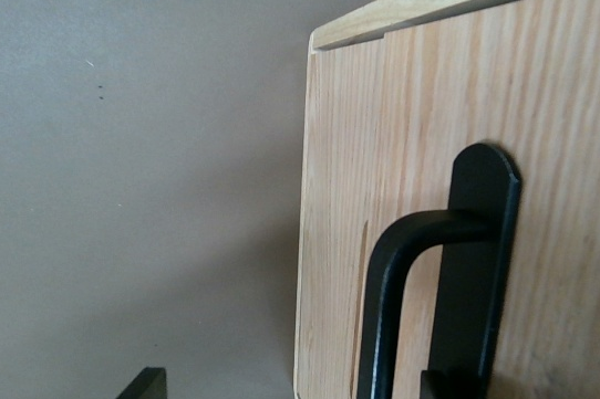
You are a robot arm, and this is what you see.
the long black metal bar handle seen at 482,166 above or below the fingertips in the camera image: above
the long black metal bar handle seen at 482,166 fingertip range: 10 cm
